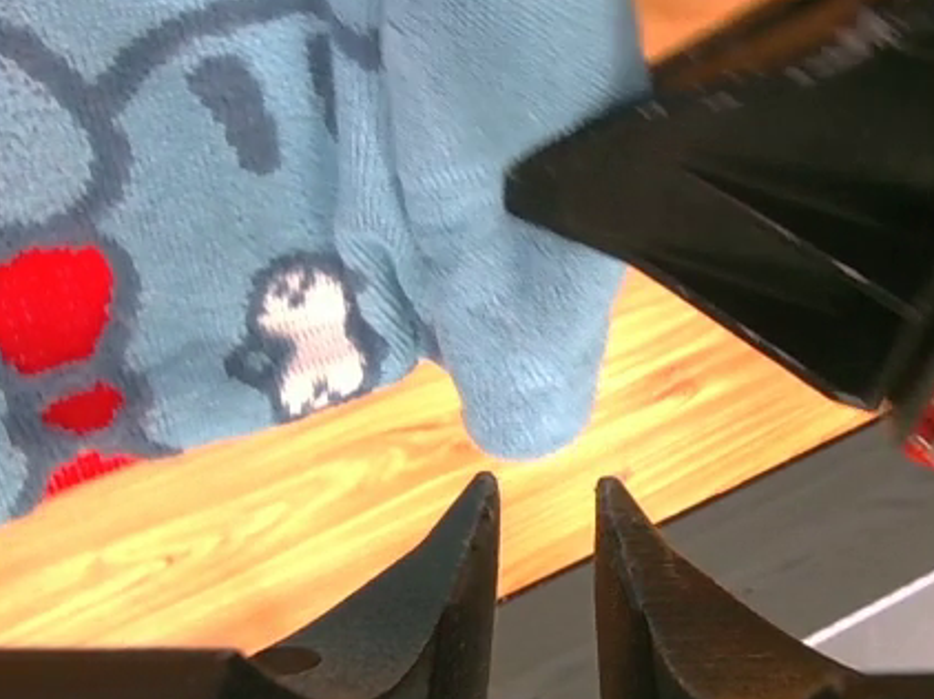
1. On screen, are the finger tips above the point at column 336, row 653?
Yes.
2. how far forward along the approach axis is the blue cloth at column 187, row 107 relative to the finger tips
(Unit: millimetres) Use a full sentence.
Along where the gripper points, the separation between its tips and the blue cloth is 69 mm.
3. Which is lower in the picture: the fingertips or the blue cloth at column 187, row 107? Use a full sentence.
The fingertips are lower in the picture.
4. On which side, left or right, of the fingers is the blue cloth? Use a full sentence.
The blue cloth is positioned to the gripper's left.
